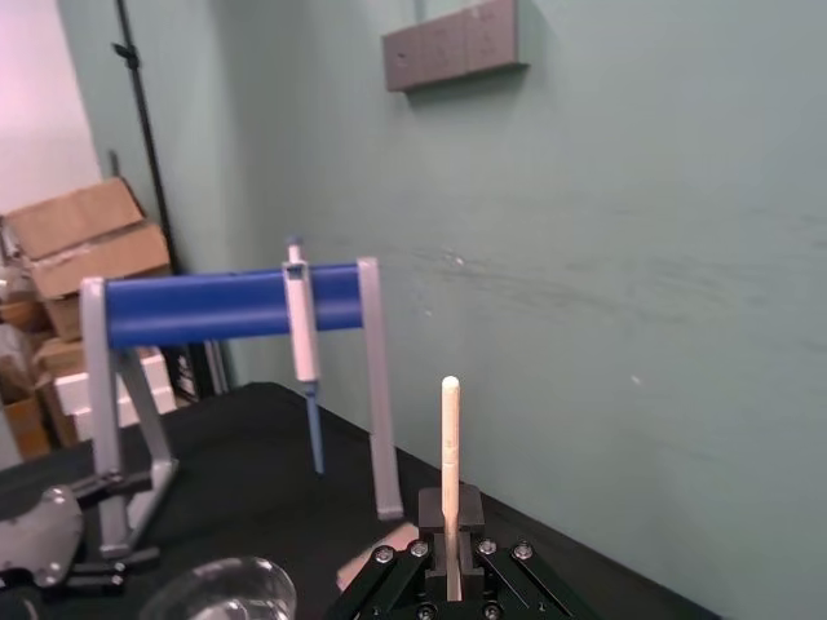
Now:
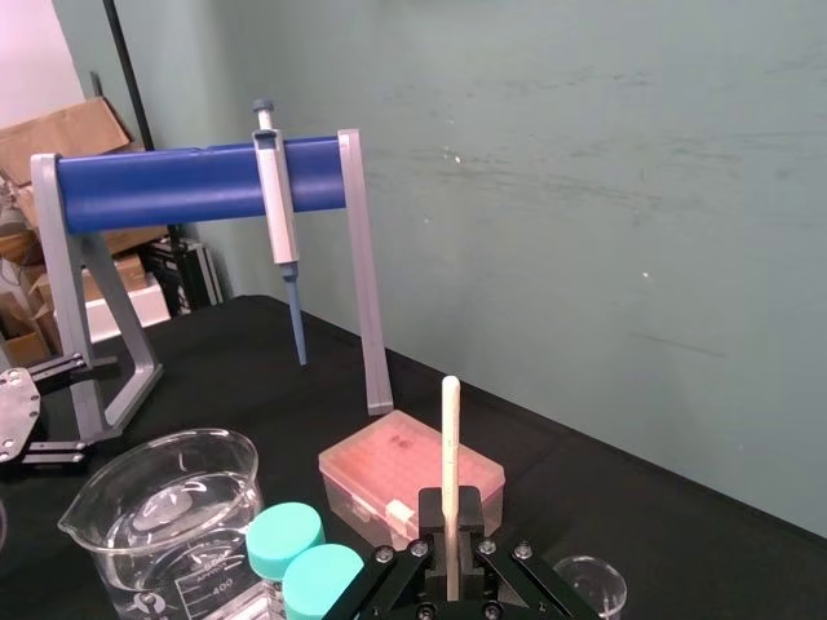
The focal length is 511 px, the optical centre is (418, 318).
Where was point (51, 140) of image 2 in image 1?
[68, 216]
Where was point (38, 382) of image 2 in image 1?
[79, 500]
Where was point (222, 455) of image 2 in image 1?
[262, 584]
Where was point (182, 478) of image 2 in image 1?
[224, 602]
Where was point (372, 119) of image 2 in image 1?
[380, 218]
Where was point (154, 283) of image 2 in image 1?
[157, 353]
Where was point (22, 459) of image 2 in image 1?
[66, 582]
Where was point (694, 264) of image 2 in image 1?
[682, 372]
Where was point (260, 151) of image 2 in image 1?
[289, 281]
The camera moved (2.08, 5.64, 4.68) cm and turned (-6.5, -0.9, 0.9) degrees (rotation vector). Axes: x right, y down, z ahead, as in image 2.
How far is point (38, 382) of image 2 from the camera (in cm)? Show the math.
Match in image 1: (79, 500)
Lens distortion: small
With the camera's turn undone = (79, 500) rotated by (6.5, 0.9, -0.9) degrees = (104, 440)
Parallax in x = 104 − 38 = 66 px
Pixels from centre = 104 − 418 = -314 px
Depth = (focal length × move right − pixels from centre × move ahead) ÷ parallax = (511 × 2.08 − (-314) × 4.68) ÷ 66 = (1062.88 − (-1469.52)) ÷ 66 = 2532.4 ÷ 66 = 38.4 cm
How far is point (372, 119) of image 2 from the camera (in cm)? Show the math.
Match in image 1: (380, 218)
Lens distortion: small
With the camera's turn undone = (380, 218) rotated by (6.5, 0.9, -0.9) degrees = (385, 157)
Parallax in y = 157 − 119 = 38 px
Pixels from centre = 157 − 318 = -161 px
Depth = (focal length × move down − pixels from centre × move ahead) ÷ parallax = (511 × 5.64 − (-161) × 4.68) ÷ 38 = (2882.04 − (-753.48)) ÷ 38 = 3635.52 ÷ 38 = 95.7 cm
